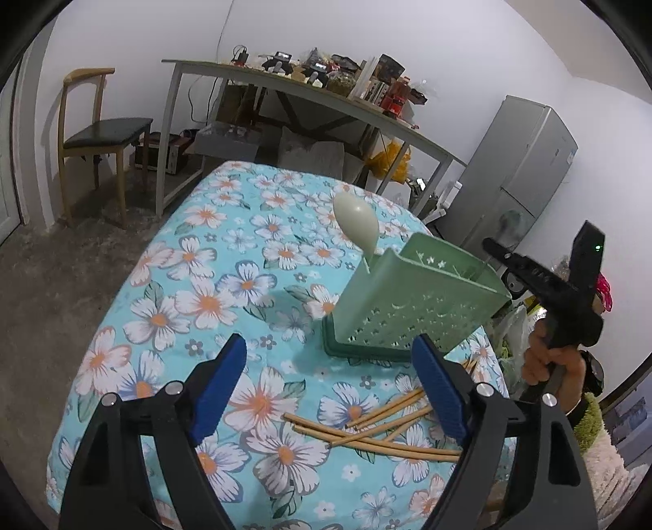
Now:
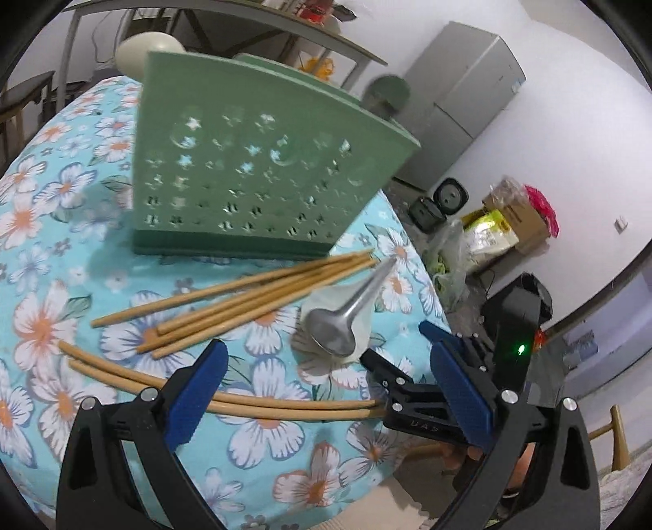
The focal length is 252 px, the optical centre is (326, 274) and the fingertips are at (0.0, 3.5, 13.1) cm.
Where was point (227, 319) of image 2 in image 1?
[400, 406]
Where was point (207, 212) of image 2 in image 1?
[388, 337]
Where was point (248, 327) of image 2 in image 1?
[406, 409]
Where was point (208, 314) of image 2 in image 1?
[393, 405]
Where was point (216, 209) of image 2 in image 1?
[394, 336]
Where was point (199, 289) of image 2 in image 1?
[376, 383]
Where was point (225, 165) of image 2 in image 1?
[412, 316]
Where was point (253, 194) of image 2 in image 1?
[419, 329]
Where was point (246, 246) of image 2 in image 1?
[400, 355]
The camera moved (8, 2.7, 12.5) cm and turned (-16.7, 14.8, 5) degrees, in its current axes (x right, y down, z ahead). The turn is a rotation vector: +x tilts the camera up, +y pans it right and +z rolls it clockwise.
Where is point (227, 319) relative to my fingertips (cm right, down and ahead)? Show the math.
Same point in image 1: (400, 406)
Lens distortion: too large to triangulate
Estimated depth: about 15.8 cm
Right of the camera: about -6.6 cm
Down from the camera: about 3.0 cm
From the fingertips = (right, down, depth) - fingertips = (-6.6, 3.0, 15.8) - (0.0, 3.5, 13.1) = (-6.6, -0.5, 2.7) cm
Between the fingers? no
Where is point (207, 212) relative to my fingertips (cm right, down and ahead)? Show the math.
Same point in image 1: (388, 337)
Lens distortion: too large to triangulate
Estimated depth: about 15.0 cm
Right of the camera: about -7.9 cm
Down from the camera: about -4.2 cm
From the fingertips = (right, down, depth) - fingertips = (-7.9, -4.2, 15.0) - (0.0, 3.5, 13.1) = (-7.9, -7.7, 1.9) cm
Between the fingers? no
